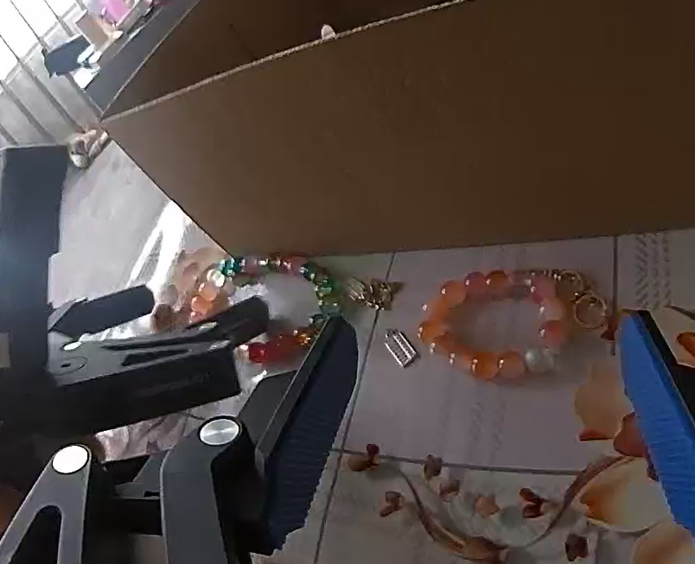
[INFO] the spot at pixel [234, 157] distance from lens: 0.200 meters
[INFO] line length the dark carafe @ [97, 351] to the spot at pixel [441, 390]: dark carafe not visible
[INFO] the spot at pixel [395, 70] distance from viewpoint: 0.137 meters
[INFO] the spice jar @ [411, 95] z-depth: no spice jar in this image
